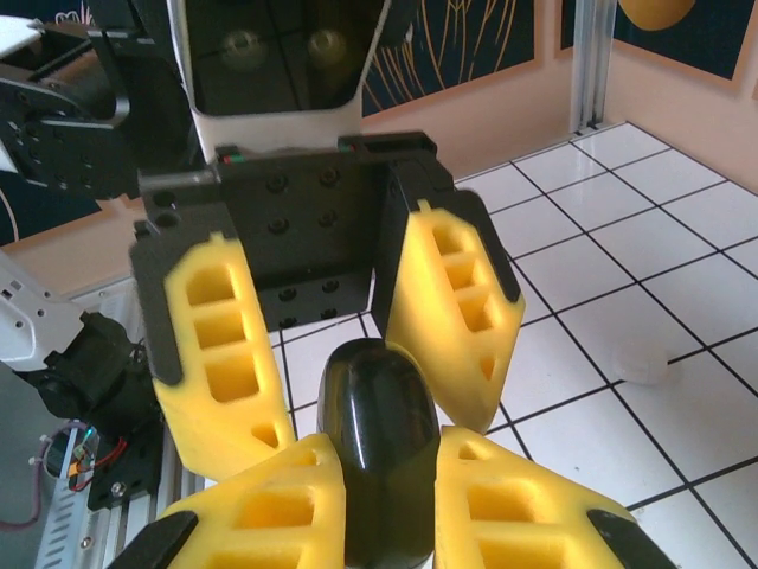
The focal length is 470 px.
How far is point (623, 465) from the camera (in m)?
0.381
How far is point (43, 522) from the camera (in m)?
0.471
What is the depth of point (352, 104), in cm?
13.0
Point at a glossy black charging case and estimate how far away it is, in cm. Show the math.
Location: (379, 439)
Endpoints: (342, 463), (438, 442)
Apparent span = √((438 − 342)² + (463 − 442)²) = 98 px
Actual span ≈ 1.7 cm
Distance from the camera = focal length × actual span / apparent span = 470 × 1.7 / 98 = 8.2 cm
